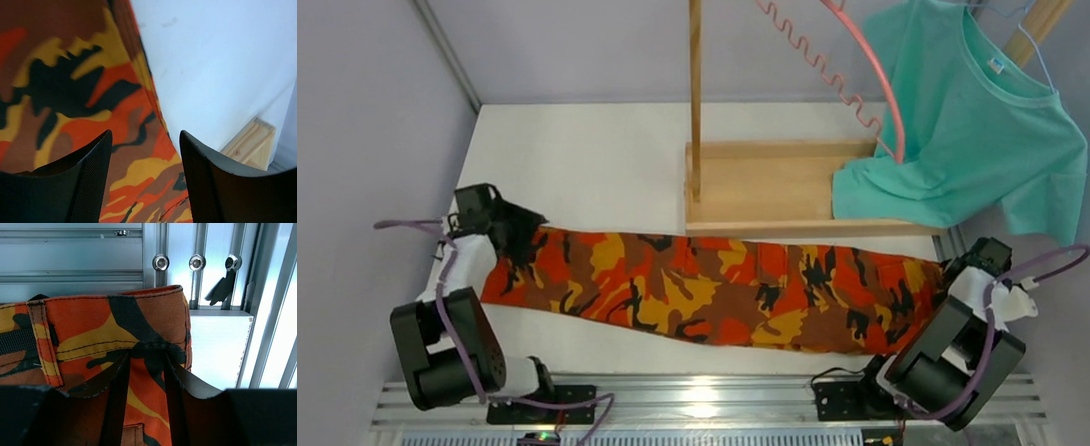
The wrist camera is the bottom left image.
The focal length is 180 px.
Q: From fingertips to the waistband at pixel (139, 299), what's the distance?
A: 5.0 cm.
